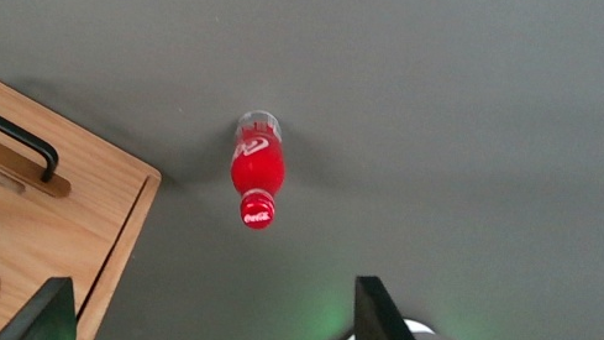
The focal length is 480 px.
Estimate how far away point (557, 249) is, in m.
0.61
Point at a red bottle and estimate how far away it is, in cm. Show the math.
Location: (256, 166)
Edge pixels: (231, 170), (284, 170)
Span in pixels = 284 - 231 = 53 px
True span ≈ 5.0 cm
Depth = focal length · true span / span in pixels = 480 · 5.0 / 53 = 45.3 cm
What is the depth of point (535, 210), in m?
0.59
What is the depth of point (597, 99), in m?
0.54
